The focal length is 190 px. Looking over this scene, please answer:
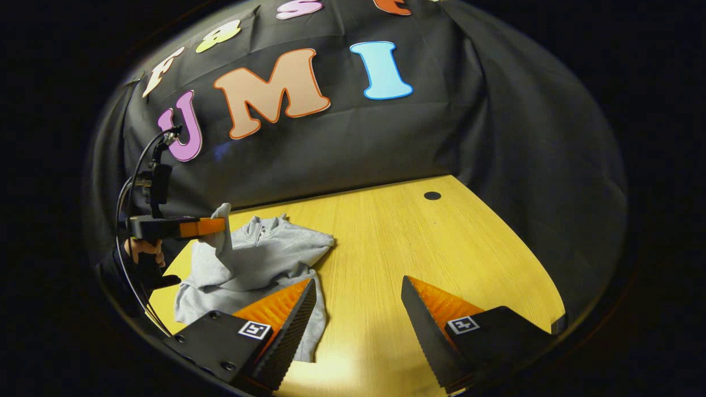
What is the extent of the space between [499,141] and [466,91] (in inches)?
10.68

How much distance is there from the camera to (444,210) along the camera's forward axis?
0.47 metres

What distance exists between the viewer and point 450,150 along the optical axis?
61.0 centimetres

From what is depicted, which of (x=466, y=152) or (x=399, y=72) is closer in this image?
(x=399, y=72)

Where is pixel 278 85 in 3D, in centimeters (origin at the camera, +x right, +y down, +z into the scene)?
(-25.2, -43.3, 46.9)

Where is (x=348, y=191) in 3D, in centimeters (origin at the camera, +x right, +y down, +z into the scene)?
(-1.5, -3.2, 69.8)

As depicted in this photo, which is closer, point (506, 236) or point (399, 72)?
point (506, 236)

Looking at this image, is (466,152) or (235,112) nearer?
(235,112)

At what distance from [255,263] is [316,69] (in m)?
0.68

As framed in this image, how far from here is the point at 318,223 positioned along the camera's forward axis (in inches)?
21.13

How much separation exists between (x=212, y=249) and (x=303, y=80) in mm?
667

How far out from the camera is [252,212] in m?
0.69

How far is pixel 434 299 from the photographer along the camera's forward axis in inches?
3.84

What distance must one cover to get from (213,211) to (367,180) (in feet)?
2.42

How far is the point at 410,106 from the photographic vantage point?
53.1 centimetres

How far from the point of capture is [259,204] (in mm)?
715

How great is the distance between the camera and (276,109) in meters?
0.51

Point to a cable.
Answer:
[131,180]
